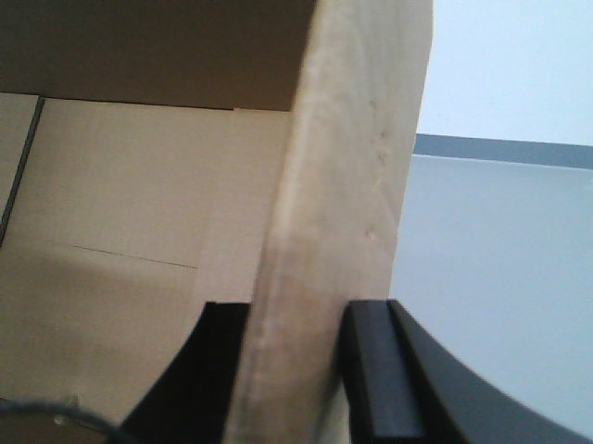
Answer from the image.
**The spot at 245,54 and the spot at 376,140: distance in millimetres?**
roughly 181 mm

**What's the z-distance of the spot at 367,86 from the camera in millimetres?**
roughly 116 mm

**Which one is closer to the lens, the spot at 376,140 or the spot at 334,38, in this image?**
the spot at 334,38

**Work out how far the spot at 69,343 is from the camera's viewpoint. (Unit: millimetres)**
roughly 372 mm

